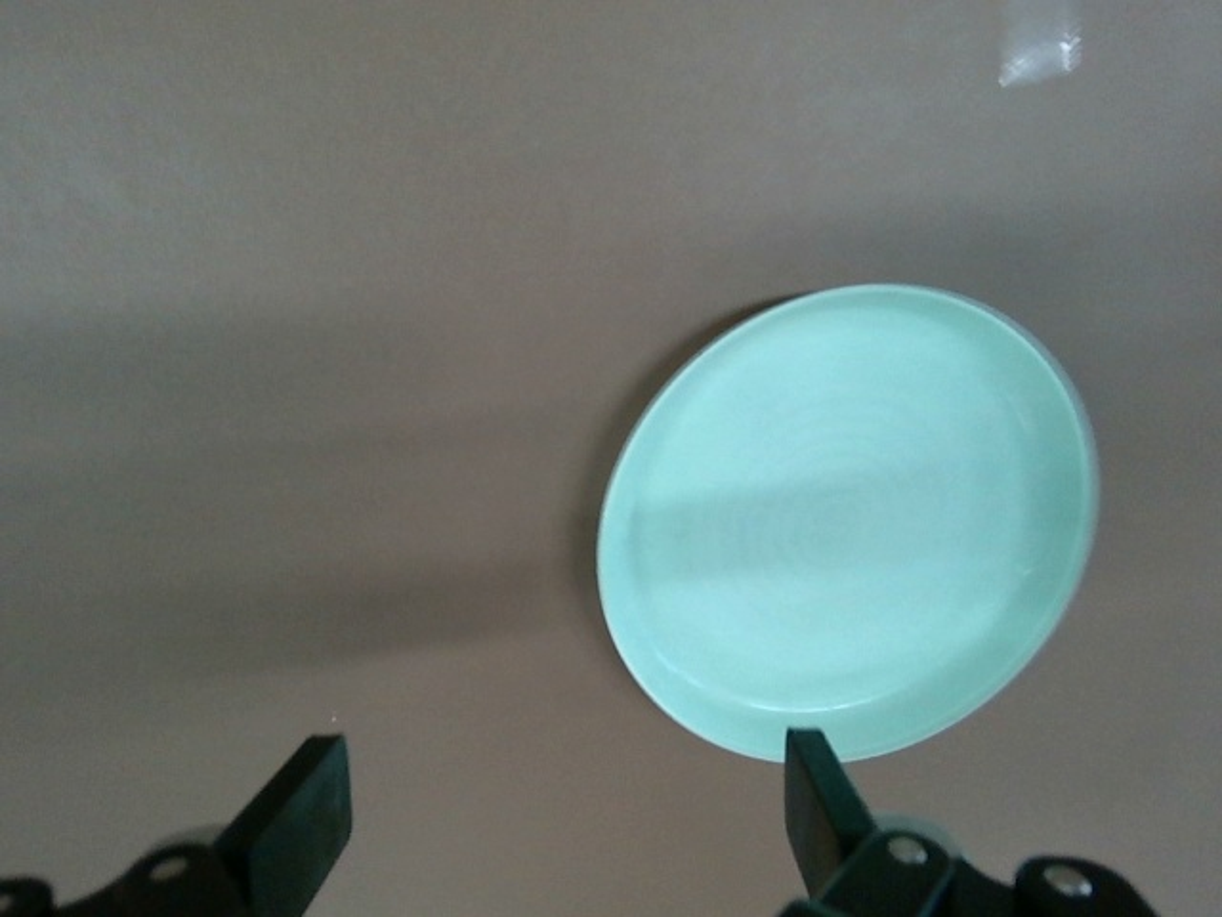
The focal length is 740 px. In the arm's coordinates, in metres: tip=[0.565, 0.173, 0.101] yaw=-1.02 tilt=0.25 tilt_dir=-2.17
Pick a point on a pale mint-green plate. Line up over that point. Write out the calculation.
Pale mint-green plate: pixel (846, 530)
Spot straight below the gripper: (556, 547)
Offset right in the image ≈ 0.109 m
Offset up in the image ≈ -0.001 m
Image right, in the arm's axes = (cos(yaw), sin(yaw)) = (cos(-1.02), sin(-1.02)) = (0.523, -0.852)
Image up, in the arm's axes = (-sin(yaw), cos(yaw)) = (0.852, 0.523)
Move = offset right × image right + offset up × image up = 0.109 × (0.523, -0.852) + (-0.001) × (0.852, 0.523) = (0.056, -0.093) m
Target = tip + move = (0.565, 0.173) + (0.056, -0.093) = (0.621, 0.080) m
Distance to move = √(0.056² + (-0.093)²) = 0.109 m
Lined up before moving (within 0.02 m)? 0.109 ≥ 0.02, so no
